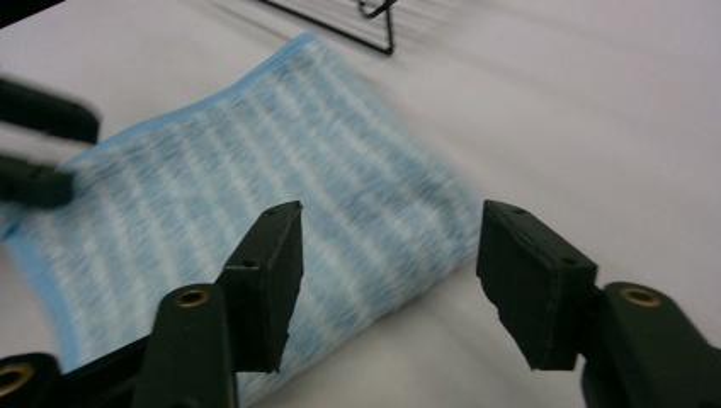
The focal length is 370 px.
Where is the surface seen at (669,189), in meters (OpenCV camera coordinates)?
(0.136, -0.006, 0.161)

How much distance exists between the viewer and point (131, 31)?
1.064ft

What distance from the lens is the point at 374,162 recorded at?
18.5cm

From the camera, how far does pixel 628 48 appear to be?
0.711 ft

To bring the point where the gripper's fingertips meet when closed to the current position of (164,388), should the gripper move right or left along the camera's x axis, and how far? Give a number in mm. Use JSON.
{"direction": "left", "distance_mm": 34}

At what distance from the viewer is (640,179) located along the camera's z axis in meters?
0.17

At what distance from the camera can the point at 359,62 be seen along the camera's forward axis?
0.25 meters

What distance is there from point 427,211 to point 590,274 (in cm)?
9.6

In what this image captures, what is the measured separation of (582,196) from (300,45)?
19.8 centimetres

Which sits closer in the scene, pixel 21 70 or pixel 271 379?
pixel 271 379

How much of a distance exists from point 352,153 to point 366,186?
0.02 metres

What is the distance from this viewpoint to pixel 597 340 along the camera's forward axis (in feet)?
0.21

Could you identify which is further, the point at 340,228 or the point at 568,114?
the point at 568,114

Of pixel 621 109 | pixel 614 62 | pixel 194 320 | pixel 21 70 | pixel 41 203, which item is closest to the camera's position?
pixel 194 320

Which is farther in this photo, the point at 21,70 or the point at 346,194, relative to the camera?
the point at 21,70

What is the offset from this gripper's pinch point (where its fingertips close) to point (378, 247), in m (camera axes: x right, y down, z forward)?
(-0.001, 0.012, 0.043)

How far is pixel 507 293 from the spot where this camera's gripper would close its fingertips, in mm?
40

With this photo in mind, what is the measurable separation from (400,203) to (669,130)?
138 mm

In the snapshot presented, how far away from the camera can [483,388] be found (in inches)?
5.04

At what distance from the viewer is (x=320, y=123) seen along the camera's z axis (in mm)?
211

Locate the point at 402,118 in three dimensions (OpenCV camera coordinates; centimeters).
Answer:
(2.4, -4.9, 21.1)

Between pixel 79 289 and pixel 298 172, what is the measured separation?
0.384ft

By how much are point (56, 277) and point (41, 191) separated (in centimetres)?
5.1

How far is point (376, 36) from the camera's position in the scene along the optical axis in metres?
0.26

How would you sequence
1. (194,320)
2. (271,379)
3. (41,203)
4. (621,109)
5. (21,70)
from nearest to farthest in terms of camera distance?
1. (194,320)
2. (271,379)
3. (41,203)
4. (621,109)
5. (21,70)

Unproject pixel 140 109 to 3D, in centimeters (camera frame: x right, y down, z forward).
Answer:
(-15.2, -6.5, 25.4)

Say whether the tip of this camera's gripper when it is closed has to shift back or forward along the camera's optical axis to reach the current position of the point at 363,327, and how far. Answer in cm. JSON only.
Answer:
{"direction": "forward", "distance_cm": 3.3}
